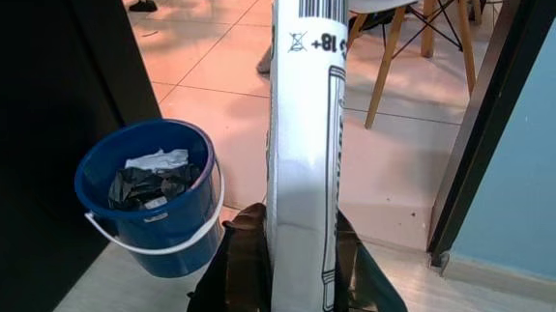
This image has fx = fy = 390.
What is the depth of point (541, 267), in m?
0.74
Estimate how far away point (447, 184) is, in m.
0.81
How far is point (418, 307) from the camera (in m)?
0.81
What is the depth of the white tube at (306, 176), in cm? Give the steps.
True span ≈ 1.2 cm
Opposite edges: (269, 175), (337, 178)
Span in pixels = √((337 - 269)² + (178 - 175)²) = 68 px
Distance = focal length × true span / span in pixels = 390 × 1.2 / 68 = 6.9 cm
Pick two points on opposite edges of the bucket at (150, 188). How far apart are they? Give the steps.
True span ≈ 36.6 cm
Opposite edges: (130, 126), (179, 276)
Span in pixels = √((179 - 130)² + (276 - 126)²) = 158 px
